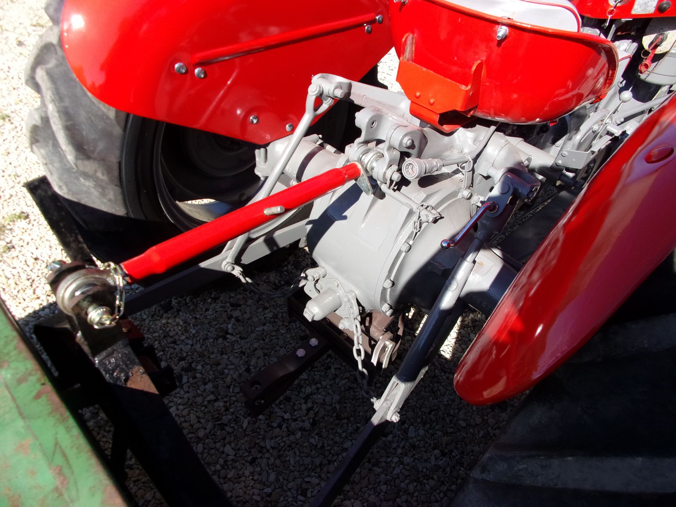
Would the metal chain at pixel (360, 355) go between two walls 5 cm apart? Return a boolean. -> true
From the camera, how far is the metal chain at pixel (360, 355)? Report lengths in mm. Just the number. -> 1195
